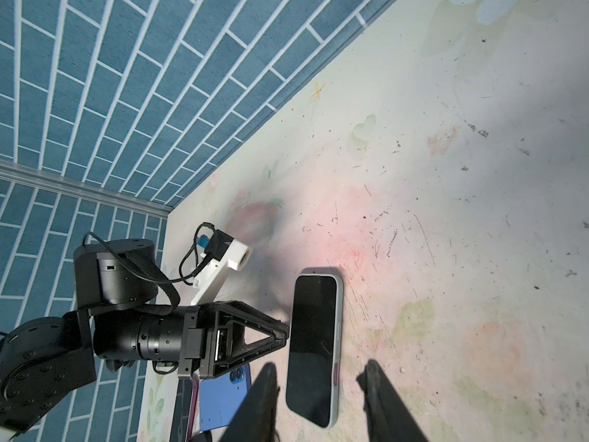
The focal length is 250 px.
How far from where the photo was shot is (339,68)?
1.257 feet

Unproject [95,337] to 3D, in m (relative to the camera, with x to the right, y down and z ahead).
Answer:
(-0.197, 0.110, 0.263)

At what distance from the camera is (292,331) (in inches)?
12.28

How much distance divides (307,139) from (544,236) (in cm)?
31.2

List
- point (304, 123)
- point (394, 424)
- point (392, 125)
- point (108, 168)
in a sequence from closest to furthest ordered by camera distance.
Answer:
point (394, 424), point (392, 125), point (304, 123), point (108, 168)

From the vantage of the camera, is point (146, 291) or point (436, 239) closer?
point (436, 239)

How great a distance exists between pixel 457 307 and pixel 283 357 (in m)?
0.23

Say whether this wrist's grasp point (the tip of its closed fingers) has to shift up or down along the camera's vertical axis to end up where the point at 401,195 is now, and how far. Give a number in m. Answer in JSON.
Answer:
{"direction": "up", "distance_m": 0.079}

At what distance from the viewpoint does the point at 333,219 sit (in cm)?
31.9

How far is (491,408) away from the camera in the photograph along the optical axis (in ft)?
0.53

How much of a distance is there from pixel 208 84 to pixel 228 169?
16.3cm

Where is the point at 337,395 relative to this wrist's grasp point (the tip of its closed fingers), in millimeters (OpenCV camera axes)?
(38, 119, 163)

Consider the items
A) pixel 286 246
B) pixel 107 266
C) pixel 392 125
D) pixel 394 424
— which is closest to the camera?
pixel 394 424

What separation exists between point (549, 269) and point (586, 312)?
0.03m

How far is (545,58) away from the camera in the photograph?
192 millimetres

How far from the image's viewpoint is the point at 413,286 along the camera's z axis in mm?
225

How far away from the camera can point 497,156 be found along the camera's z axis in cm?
20.0

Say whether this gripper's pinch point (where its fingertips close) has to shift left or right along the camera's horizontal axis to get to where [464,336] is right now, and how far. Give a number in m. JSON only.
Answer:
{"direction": "right", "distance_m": 0.130}

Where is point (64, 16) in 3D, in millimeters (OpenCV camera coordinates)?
(-315, -265, 389)

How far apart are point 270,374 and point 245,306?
0.19m

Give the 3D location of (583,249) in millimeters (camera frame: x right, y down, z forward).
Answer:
(194, 17, 149)

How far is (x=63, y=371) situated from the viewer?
0.736 ft

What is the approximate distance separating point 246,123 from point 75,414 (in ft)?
2.43

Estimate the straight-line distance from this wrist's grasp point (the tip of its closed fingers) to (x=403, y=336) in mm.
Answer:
167

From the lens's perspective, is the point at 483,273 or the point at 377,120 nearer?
the point at 483,273

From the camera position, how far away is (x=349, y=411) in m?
0.06

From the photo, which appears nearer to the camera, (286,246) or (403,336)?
(403,336)
